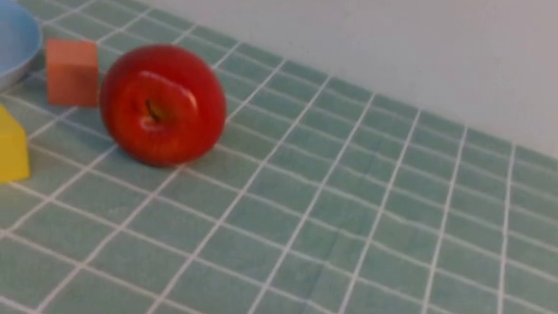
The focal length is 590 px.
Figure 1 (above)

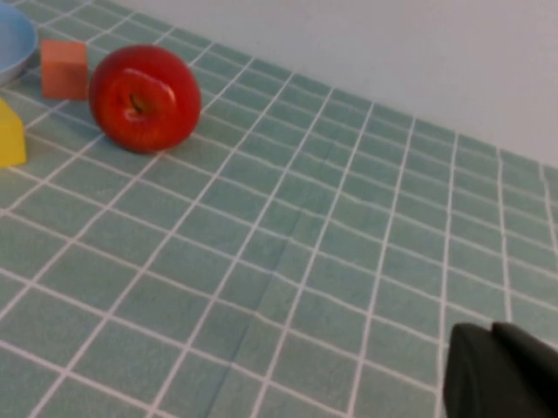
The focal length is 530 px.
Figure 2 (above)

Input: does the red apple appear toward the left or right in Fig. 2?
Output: Left
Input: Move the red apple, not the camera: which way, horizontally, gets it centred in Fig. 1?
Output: Right
